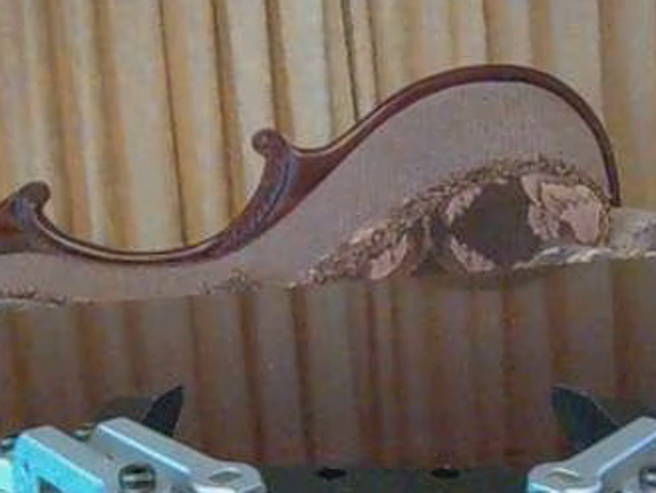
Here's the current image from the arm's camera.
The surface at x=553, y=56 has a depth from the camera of 236.2 cm.
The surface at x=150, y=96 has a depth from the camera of 231.6 cm.
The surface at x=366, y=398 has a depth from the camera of 36.3 cm.
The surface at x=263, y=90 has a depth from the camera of 229.5 cm.
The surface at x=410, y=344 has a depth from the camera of 44.4 cm.
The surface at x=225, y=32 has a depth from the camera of 229.7 cm.
